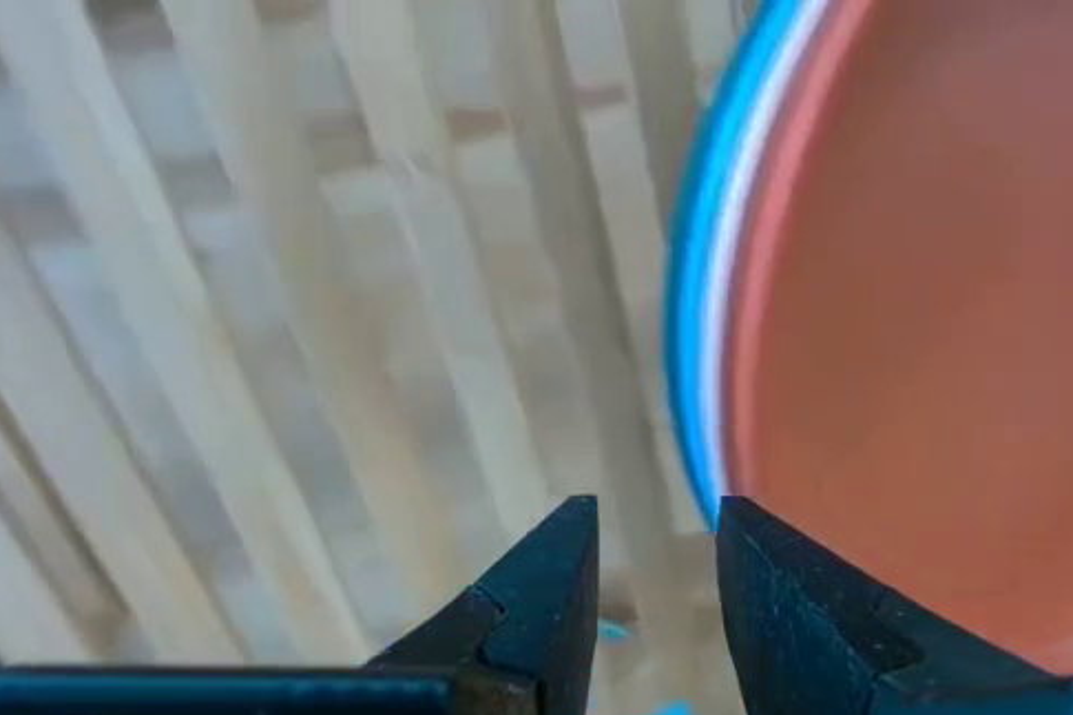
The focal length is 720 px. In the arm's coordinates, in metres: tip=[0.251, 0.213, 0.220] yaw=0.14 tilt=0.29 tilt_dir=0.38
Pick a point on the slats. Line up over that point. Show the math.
Slats: at (222, 333)
Going straight down, the gripper lands at: (495, 323)
Gap right in the image: about -0.102 m
Gap up in the image: about 0.000 m
Image right, in the arm's axes = (cos(yaw), sin(yaw)) = (cos(0.14), sin(0.14)) = (0.990, 0.140)
Image up, in the arm's axes = (-sin(yaw), cos(yaw)) = (-0.140, 0.990)
Move = gap right * image right + gap up * image up = -0.102 * (0.990, 0.140) + 0.000 * (-0.140, 0.990) = (-0.101, -0.014) m
New position = tip + move = (0.251, 0.213) + (-0.101, -0.014) = (0.150, 0.199) m
Length of the move = sqrt((-0.101)^2 + (-0.014)^2) = 0.102 m
Lined up to begin with (within 0.02 m)? 0.102 >= 0.02, so no
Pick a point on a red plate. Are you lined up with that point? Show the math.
Red plate: at (996, 311)
Going straight down, the gripper lands at: (495, 323)
Gap right in the image: about 0.099 m
Gap up in the image: about 0.022 m
Image right, in the arm's axes = (cos(yaw), sin(yaw)) = (cos(0.14), sin(0.14)) = (0.990, 0.140)
Image up, in the arm's axes = (-sin(yaw), cos(yaw)) = (-0.140, 0.990)
Move = gap right * image right + gap up * image up = 0.099 * (0.990, 0.140) + 0.022 * (-0.140, 0.990) = (0.095, 0.036) m
New position = tip + move = (0.251, 0.213) + (0.095, 0.036) = (0.346, 0.249) m
Length of the move = sqrt(0.095^2 + 0.036^2) = 0.102 m
Lined up (within 0.02 m)? 0.102 >= 0.02, so no
